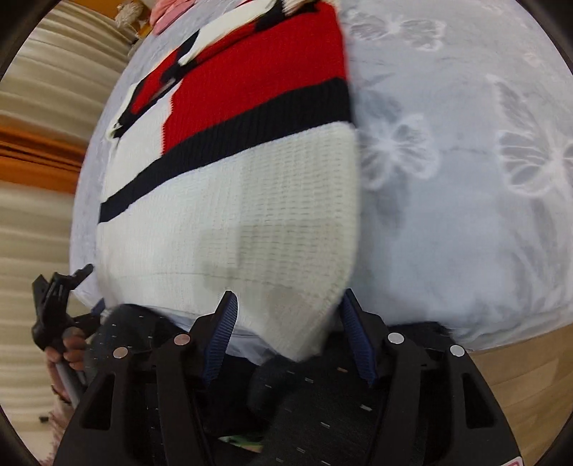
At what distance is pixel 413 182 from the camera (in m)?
0.115

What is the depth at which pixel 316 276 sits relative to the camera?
12.2 centimetres

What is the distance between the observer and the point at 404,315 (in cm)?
10.8

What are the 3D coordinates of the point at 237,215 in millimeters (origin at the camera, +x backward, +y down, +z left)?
(-158, -19, 36)

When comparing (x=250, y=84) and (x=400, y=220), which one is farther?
(x=250, y=84)

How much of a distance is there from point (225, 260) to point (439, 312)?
14.7 cm

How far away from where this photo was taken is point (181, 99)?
0.225 m

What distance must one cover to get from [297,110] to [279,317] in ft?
0.473

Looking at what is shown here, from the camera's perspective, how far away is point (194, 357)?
66mm

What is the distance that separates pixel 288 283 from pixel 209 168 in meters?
0.122

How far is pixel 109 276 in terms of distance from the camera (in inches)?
10.65

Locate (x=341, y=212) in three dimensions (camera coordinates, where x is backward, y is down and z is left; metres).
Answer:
(-0.119, -0.016, -0.030)

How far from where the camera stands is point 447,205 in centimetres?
10.5

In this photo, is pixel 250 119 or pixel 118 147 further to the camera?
pixel 118 147

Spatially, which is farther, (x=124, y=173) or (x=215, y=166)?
(x=124, y=173)

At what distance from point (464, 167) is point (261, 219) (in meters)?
0.140

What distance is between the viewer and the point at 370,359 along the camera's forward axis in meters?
0.067
